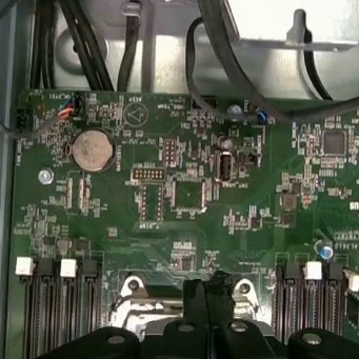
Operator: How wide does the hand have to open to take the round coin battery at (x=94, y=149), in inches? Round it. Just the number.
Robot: 1
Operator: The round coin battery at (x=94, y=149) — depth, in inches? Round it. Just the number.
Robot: 8
